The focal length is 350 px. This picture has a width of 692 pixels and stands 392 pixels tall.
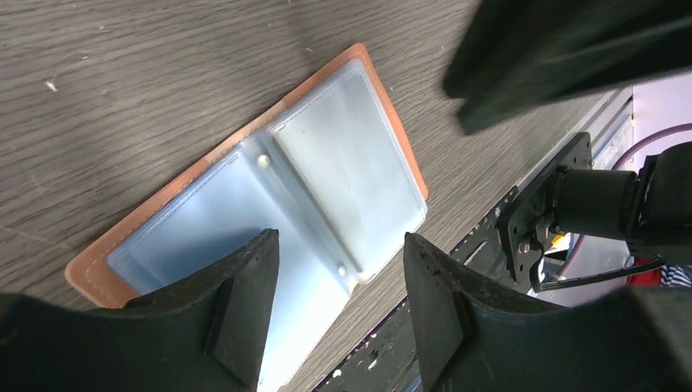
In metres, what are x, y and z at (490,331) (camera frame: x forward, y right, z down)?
(0.061, 0.025, 0.023)

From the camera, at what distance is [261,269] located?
0.392 feet

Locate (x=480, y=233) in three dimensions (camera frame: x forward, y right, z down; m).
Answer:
(0.279, 0.107, 0.028)

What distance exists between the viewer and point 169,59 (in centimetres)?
12.8

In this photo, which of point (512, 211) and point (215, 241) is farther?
point (512, 211)

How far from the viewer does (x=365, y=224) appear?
177mm

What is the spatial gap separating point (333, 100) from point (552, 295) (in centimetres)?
35.9

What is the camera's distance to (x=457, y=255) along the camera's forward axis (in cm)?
26.2

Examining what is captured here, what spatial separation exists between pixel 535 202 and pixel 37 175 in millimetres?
340

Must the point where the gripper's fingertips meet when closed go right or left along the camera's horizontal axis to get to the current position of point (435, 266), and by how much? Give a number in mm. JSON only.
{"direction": "right", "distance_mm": 28}

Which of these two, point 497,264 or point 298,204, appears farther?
point 497,264

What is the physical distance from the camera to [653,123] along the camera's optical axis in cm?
51.7

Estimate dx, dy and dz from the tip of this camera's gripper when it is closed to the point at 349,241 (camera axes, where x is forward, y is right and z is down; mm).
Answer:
(23, 4, 3)

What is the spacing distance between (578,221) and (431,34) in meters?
0.221

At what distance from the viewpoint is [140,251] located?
12.0 centimetres

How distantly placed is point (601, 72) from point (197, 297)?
5.12 inches

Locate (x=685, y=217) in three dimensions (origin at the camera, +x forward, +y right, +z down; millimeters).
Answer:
(243, 236, 13)

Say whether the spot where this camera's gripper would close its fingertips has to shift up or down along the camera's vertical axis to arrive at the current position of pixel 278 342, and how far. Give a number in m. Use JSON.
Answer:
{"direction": "down", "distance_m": 0.046}

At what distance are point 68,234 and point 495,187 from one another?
277mm

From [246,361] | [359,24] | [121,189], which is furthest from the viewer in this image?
[359,24]

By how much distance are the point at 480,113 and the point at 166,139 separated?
0.111 meters

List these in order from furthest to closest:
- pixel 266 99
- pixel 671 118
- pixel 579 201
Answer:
1. pixel 671 118
2. pixel 579 201
3. pixel 266 99

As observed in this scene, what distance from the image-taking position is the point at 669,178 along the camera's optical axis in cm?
26.3

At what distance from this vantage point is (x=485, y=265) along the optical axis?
29.0 cm

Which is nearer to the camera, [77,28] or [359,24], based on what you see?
[77,28]

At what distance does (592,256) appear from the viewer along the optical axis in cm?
42.1

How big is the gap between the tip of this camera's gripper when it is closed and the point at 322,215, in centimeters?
1.7
